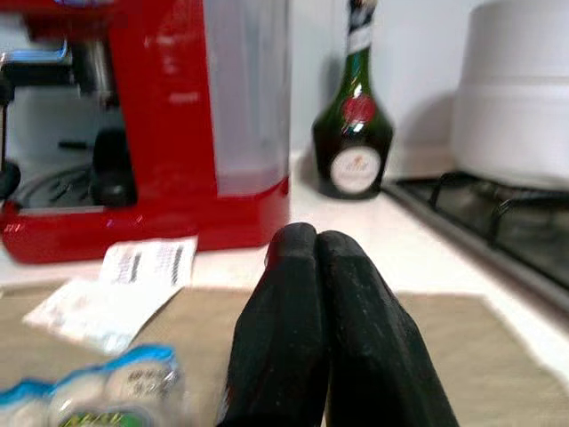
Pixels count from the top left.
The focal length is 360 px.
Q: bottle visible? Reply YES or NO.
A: YES.
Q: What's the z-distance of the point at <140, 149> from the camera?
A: 280 mm.
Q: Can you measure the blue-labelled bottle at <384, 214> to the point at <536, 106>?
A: No blue-labelled bottle in this image.
